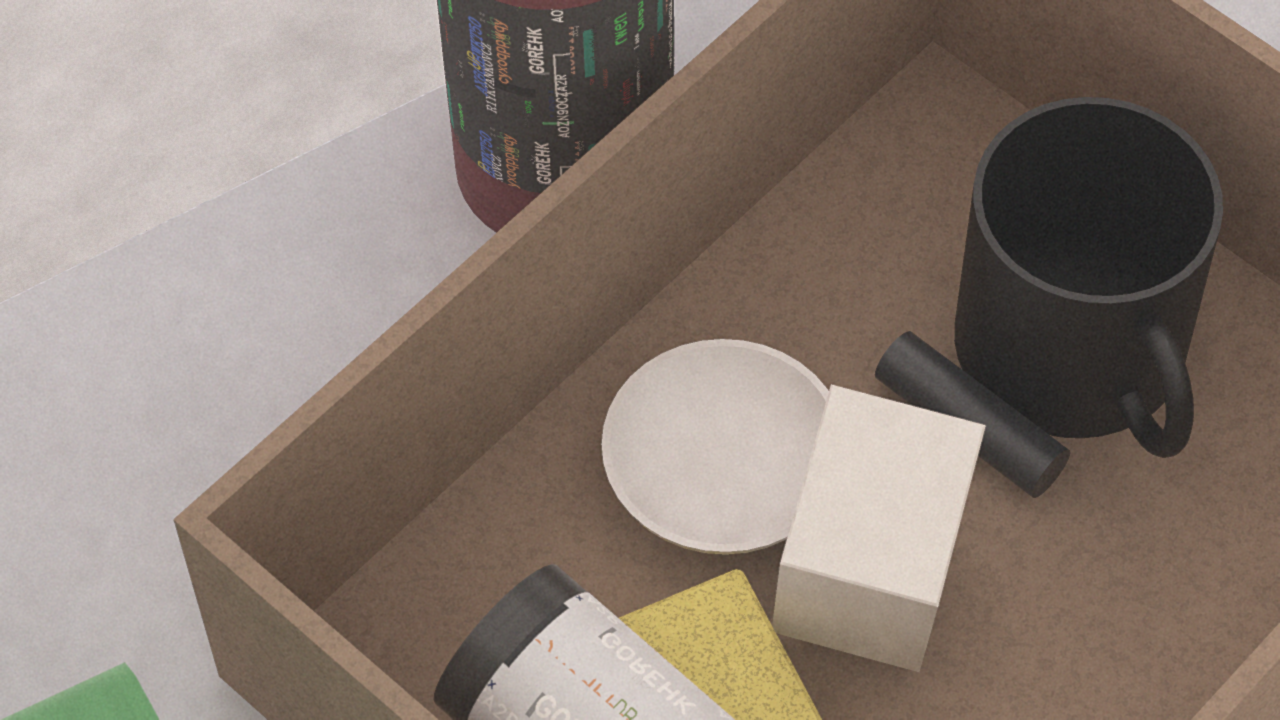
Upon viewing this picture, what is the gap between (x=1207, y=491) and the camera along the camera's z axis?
1.184 meters

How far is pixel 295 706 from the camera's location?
1101mm

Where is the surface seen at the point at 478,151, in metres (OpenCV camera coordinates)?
(-0.062, -0.079, 1.210)

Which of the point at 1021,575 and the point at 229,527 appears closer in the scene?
the point at 229,527

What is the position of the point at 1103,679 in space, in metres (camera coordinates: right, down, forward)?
(0.167, 0.115, 1.145)

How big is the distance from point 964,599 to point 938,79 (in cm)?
23.5

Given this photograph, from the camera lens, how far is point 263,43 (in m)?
1.708

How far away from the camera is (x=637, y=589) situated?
1166mm

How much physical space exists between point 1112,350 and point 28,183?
742mm

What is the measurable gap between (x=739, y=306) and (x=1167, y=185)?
0.560 feet

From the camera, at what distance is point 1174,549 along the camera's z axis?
1.172 metres

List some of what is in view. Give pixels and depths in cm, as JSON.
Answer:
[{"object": "cylinder", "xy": [973, 402], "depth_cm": 118.0}, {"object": "mug", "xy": [1089, 235], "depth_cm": 123.2}]

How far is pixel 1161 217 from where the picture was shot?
1.197 meters

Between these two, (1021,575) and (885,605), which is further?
(1021,575)

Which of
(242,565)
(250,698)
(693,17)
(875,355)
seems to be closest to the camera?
(242,565)

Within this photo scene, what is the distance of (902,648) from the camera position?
111.1 cm

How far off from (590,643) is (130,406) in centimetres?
25.8

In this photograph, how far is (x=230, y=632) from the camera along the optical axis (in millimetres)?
1097
